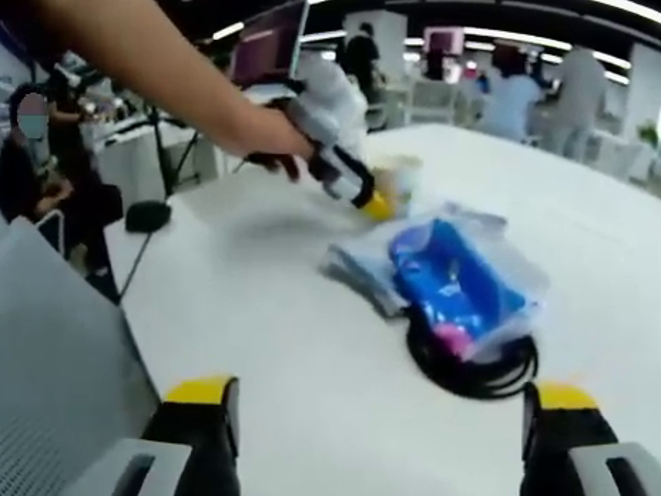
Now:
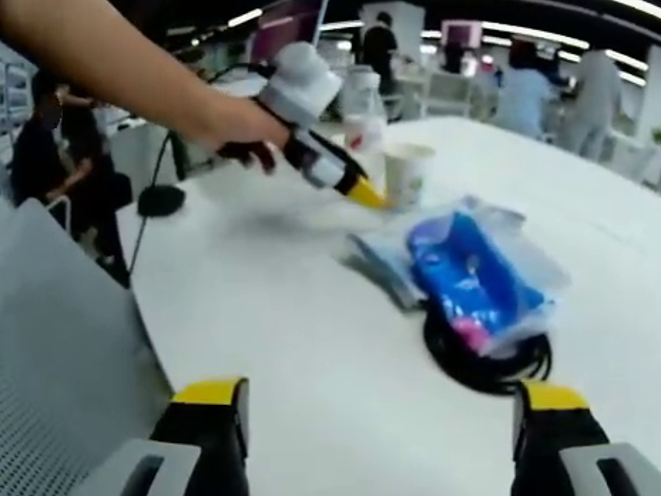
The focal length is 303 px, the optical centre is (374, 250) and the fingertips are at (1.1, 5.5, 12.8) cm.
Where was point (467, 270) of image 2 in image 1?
[449, 276]
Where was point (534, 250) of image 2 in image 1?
[516, 253]
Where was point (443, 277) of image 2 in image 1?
[425, 284]
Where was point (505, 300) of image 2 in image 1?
[487, 304]
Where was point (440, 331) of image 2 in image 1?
[423, 337]
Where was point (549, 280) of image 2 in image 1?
[530, 282]
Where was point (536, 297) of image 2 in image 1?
[517, 300]
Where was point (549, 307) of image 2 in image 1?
[531, 309]
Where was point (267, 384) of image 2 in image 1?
[255, 392]
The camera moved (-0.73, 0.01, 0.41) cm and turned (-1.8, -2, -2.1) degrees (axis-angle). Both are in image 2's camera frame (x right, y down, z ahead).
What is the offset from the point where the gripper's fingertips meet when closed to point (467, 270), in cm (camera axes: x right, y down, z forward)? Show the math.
Match in image 1: (449, 276)
Lens distortion: small
With the camera's turn undone = (449, 276) rotated by (1.8, 2, 2.1) degrees = (459, 270)
Parallax in x = 459 - 467 = -8 px, too small to triangulate
Depth ≈ 26.3 cm
Right of the camera ≈ 8.4 cm
Down from the camera ≈ 1.8 cm
Offset = (right, down, depth) - fingertips = (8.4, 1.8, 26.3) - (1.1, 5.5, 12.8) = (7.3, -3.7, 13.5) cm
Would the fingertips close on that exact spot? no
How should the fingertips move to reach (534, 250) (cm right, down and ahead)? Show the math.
Match in image 1: (516, 253)
Lens distortion: too large to triangulate
Depth ≈ 22.5 cm
Right of the camera ≈ 13.2 cm
Down from the camera ≈ 0.0 cm
Offset = (right, down, depth) - fingertips = (13.2, 0.0, 22.5) - (1.1, 5.5, 12.8) = (12.1, -5.5, 9.7) cm
Would the fingertips close on that exact spot? no
